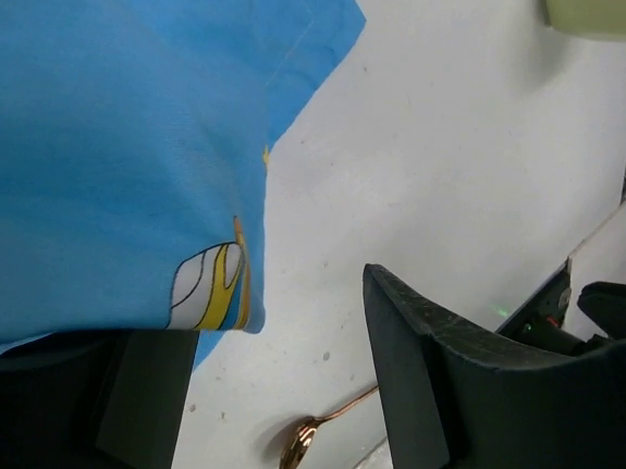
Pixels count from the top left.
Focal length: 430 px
> Please report the left/right offset of the copper spoon at <296, 448> from the gripper. I need it in inches. Number only. Positive means right.
0.2
